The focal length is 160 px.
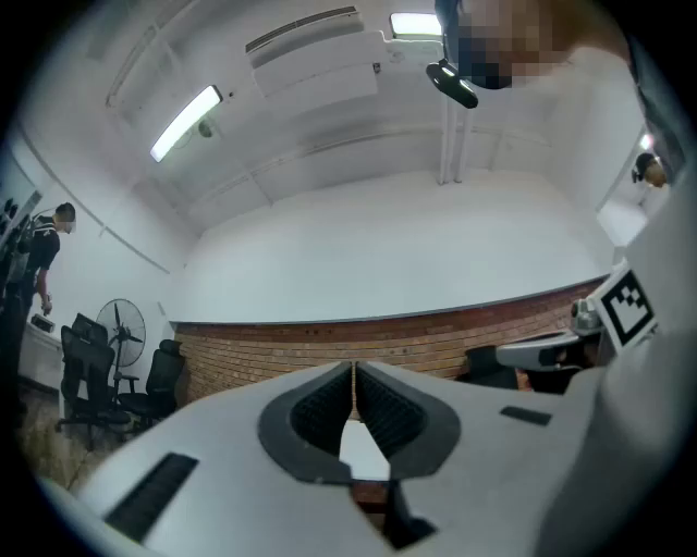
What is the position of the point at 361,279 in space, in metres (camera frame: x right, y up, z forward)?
(0.072, 0.009, 1.182)

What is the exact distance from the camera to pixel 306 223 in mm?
1634

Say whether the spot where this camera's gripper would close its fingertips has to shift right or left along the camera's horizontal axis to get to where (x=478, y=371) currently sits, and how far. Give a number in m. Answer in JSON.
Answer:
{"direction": "right", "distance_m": 0.693}

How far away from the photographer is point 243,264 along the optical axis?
5.242 feet

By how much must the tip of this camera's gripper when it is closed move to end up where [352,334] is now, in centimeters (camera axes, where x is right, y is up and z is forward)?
(0.0, -34.2, 104.2)

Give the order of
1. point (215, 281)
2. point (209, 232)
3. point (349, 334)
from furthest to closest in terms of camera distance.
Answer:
1. point (209, 232)
2. point (215, 281)
3. point (349, 334)

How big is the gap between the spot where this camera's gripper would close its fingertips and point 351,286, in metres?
1.06

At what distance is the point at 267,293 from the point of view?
1.33m

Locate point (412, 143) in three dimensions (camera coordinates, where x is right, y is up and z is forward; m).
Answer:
(0.653, 1.476, 1.388)

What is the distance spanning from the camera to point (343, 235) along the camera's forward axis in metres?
1.43

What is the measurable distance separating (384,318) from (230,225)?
2.60 meters

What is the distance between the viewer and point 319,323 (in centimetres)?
125.0

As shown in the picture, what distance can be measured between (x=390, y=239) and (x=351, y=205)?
637 millimetres

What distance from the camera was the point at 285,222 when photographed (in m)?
1.74

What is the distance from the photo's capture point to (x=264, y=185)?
1.82 m

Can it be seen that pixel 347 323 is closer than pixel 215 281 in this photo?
Yes

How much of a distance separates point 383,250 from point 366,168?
1.16 m

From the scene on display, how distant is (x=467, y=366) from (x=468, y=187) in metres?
1.71

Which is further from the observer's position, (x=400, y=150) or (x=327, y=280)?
(x=400, y=150)

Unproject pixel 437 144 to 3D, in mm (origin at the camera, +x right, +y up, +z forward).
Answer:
(935, 1487, 1351)

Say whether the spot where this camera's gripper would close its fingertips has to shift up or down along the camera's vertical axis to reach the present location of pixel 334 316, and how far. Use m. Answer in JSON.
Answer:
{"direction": "down", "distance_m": 0.192}

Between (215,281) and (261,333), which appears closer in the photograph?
(261,333)

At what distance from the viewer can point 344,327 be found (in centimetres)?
118.8

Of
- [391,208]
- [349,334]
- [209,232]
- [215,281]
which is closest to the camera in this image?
[349,334]

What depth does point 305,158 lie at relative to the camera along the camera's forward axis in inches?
61.98

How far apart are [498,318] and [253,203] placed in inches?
119.63

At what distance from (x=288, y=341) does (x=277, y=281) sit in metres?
0.52
